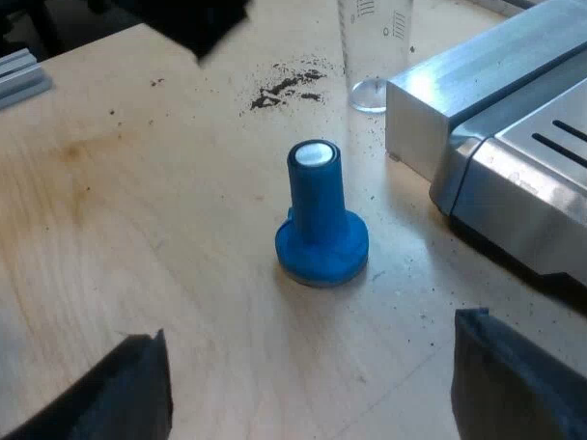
- estimated depth of the tamper @ <321, 245>: 30.1 centimetres
- point <543, 359> distance from viewpoint: 8.8 centimetres
- far object point <295, 13> vs point <305, 385>: point <295, 13>
- proximity winner point <564, 354> vs point <108, 262>: point <564, 354>
- line length point <564, 354> to the tamper @ <321, 245>: 12.3 centimetres
